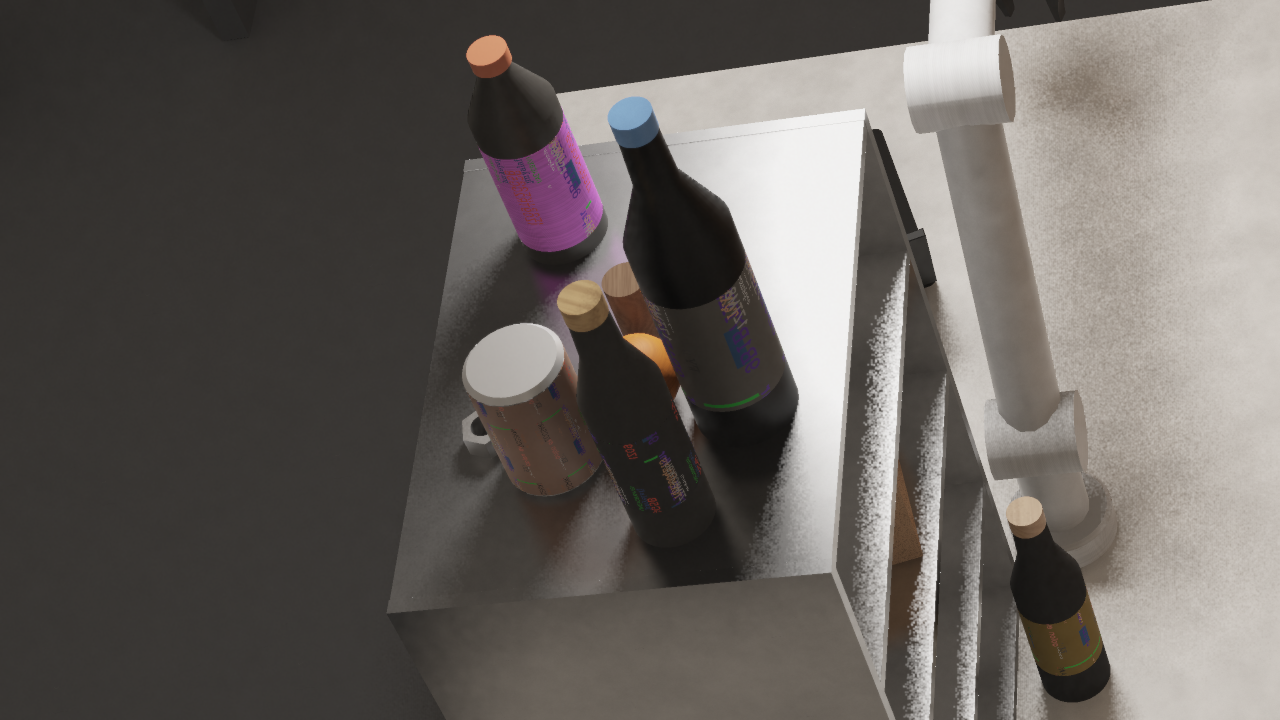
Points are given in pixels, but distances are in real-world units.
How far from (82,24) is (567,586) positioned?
290.4 centimetres

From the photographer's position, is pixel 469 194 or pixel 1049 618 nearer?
pixel 469 194

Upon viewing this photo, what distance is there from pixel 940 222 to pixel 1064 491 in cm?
44.7

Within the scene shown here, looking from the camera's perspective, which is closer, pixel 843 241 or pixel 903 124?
pixel 843 241

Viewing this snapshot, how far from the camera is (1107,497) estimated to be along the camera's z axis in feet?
9.921

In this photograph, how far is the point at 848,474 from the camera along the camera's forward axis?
2565mm

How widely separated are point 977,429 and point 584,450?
825 millimetres

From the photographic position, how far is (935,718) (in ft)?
9.079

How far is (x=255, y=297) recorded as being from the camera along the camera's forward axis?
4614mm

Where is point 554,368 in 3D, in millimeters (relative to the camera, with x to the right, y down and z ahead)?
(-59, 6, 2360)

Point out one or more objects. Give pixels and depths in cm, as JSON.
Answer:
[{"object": "can", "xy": [531, 409], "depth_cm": 235.9}]

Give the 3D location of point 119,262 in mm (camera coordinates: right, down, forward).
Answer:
(-716, -134, 4734)

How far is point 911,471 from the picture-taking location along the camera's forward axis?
2.745 meters

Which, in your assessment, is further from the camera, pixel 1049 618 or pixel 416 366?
pixel 416 366

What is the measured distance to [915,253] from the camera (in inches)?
123.71

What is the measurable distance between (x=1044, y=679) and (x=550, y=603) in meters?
0.696

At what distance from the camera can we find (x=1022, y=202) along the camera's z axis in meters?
3.327

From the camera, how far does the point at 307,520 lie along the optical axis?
14.191ft
